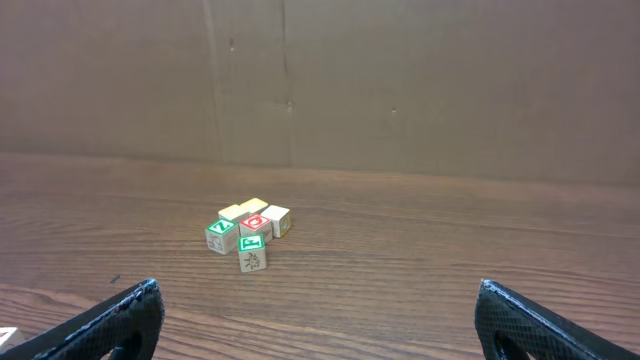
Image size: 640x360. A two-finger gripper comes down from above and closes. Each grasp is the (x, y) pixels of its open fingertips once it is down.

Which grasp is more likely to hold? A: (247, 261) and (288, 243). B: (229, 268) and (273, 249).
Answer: B

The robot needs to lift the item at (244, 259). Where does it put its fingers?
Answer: [[230, 262], [273, 254]]

